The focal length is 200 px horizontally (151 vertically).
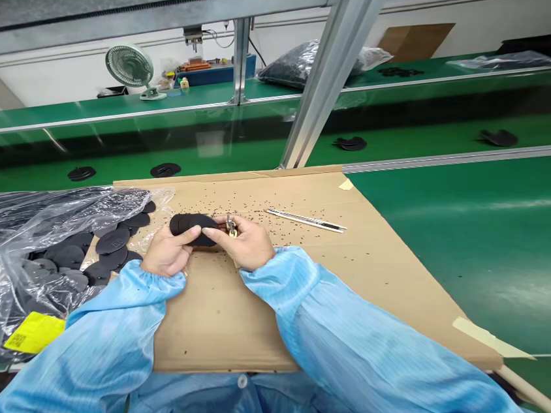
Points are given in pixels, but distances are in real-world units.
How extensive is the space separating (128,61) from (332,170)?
1.062 meters

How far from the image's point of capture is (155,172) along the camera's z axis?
486 millimetres

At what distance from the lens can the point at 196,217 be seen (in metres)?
0.304

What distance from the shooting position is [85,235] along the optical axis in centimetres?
31.3

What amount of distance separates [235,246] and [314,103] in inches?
12.96

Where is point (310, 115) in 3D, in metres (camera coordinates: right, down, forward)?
(0.057, -0.209, 0.392)

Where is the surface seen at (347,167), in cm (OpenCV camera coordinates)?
(14.7, -11.7, 55.0)

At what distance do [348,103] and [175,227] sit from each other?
4.323 feet

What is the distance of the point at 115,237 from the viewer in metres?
0.327

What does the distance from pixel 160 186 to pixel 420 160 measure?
598 mm

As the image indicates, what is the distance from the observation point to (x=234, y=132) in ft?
3.414

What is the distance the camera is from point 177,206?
41.8cm

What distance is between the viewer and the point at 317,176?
53.9 cm

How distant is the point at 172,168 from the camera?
51.8 cm

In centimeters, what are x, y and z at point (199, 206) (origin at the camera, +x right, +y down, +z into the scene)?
(-16.0, 0.2, 43.2)

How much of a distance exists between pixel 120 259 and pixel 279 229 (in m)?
0.308

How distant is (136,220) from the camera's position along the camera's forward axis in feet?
1.213
